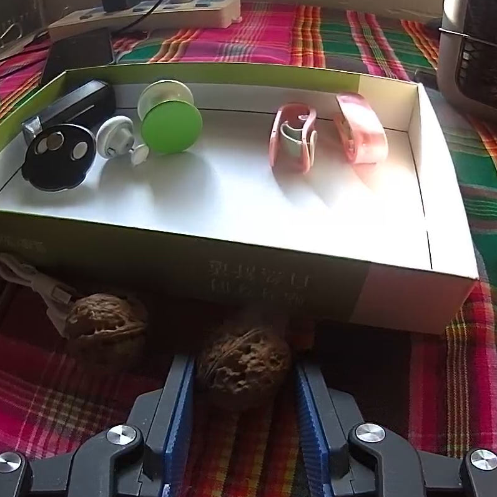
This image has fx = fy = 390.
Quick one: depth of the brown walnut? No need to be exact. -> 11 centimeters
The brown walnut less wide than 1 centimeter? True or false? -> false
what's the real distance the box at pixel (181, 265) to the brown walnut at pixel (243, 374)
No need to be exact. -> 4 centimeters
